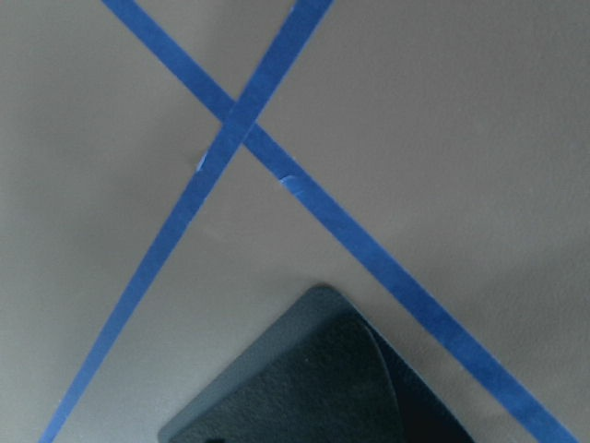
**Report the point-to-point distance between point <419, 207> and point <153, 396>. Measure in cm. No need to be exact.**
Roughly 18 centimetres.

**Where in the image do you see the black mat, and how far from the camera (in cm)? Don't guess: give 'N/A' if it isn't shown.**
<313, 389>, 17 centimetres

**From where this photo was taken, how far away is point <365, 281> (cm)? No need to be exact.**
Maybe 15 centimetres.

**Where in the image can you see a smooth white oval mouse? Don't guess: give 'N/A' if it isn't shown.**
N/A

